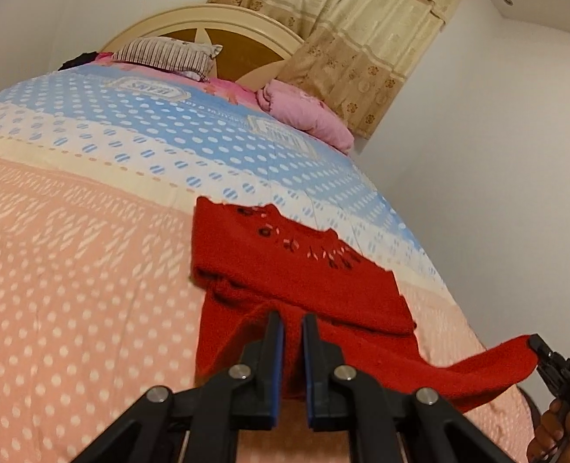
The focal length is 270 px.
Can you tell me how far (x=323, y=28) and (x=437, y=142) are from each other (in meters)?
1.243

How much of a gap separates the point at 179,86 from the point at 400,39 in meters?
1.553

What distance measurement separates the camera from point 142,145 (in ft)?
1.510

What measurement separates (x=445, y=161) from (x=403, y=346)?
186.4 cm

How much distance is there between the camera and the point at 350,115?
177.0 centimetres

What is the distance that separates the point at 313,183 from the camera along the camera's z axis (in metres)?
0.777

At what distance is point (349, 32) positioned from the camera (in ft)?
4.573

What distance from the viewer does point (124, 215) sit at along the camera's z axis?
320mm

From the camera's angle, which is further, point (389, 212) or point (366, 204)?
point (389, 212)

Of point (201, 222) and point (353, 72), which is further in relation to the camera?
point (353, 72)

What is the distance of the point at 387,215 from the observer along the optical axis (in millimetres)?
953

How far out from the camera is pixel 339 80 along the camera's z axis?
5.259 feet

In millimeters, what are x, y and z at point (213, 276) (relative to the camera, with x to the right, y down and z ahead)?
(-81, 50, 292)

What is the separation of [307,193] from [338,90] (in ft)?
4.400

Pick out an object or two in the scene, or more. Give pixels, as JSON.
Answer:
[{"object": "polka-dot bedspread", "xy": [60, 304]}]

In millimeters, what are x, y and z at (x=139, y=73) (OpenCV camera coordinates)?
(-680, -753, 955)

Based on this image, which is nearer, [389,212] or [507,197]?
[389,212]

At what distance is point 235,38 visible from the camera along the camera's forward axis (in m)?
1.362
